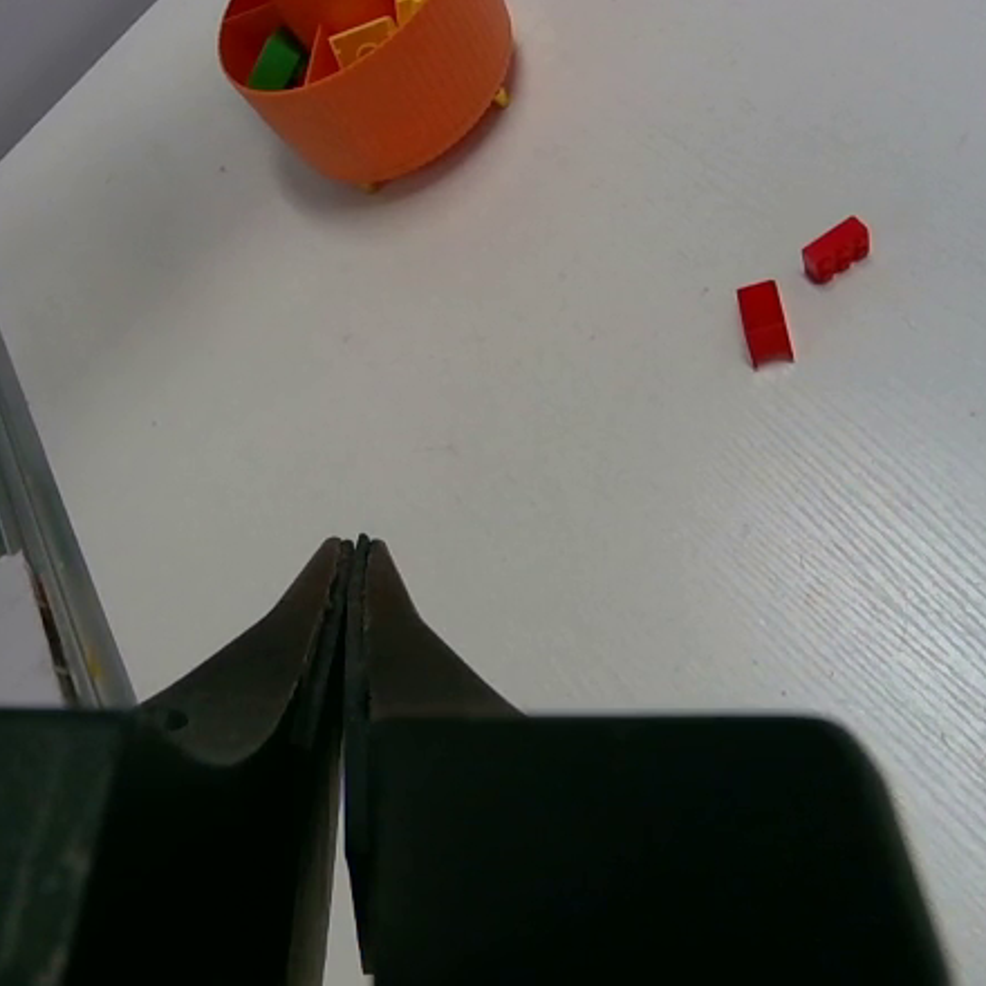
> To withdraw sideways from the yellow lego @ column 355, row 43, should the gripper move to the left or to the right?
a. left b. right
b
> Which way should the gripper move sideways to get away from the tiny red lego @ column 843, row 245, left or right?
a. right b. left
b
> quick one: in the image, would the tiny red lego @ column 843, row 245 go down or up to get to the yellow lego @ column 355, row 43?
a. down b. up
b
